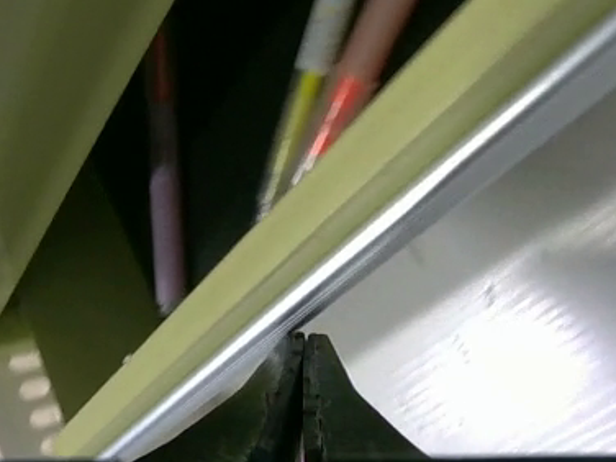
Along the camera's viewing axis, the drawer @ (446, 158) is 10.0 cm out.
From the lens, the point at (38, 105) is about 13.7 cm away.
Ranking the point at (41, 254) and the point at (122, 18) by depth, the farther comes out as the point at (41, 254).
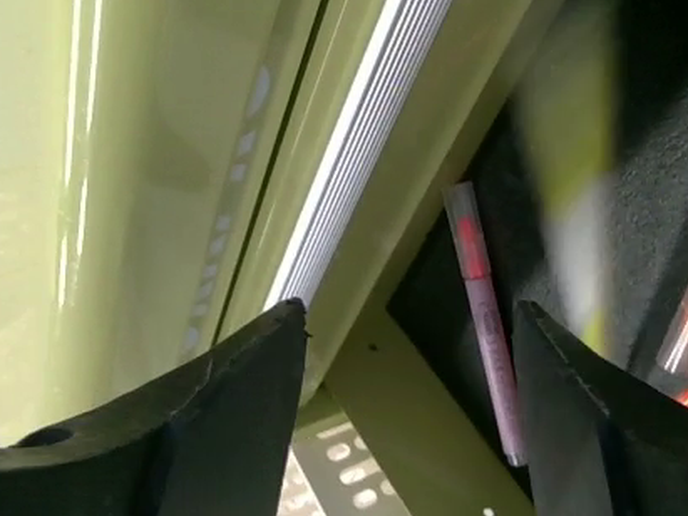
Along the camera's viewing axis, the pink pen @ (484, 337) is 26.6 cm out.
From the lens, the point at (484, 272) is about 26.5 cm away.
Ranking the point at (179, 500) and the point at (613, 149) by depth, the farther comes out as the point at (613, 149).
